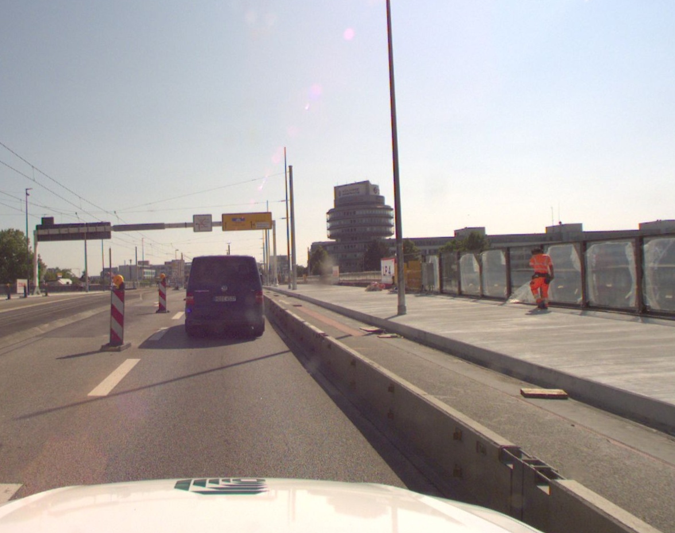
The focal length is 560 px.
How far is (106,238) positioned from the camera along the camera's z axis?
62.2 meters

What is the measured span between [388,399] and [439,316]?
34.3ft

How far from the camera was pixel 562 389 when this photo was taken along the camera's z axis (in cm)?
797

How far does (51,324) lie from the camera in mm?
14068

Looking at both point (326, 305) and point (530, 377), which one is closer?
point (530, 377)

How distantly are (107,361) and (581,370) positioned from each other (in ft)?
23.0

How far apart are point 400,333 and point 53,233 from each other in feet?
190

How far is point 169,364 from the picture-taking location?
886 centimetres

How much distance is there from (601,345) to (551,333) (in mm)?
1627

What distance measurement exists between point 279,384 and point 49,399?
2994 mm

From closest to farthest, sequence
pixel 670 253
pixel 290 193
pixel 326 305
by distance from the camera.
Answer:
pixel 670 253 → pixel 326 305 → pixel 290 193

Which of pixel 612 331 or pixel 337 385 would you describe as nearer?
pixel 337 385

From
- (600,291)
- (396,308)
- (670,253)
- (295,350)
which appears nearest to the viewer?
(295,350)

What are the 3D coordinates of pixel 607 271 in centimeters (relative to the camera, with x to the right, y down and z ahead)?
(686, 14, 1686)

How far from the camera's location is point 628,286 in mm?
15118

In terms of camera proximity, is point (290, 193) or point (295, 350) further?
point (290, 193)

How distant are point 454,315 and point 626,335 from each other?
5329 mm

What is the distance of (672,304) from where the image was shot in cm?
1402

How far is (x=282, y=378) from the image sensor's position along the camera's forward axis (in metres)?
7.79

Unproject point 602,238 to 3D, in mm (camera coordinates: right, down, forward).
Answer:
(6466, -707, 16145)

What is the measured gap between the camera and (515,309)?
16844 mm

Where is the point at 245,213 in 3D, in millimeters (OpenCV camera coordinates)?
(-11122, -6124, 64175)

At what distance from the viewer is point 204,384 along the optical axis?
7.45m
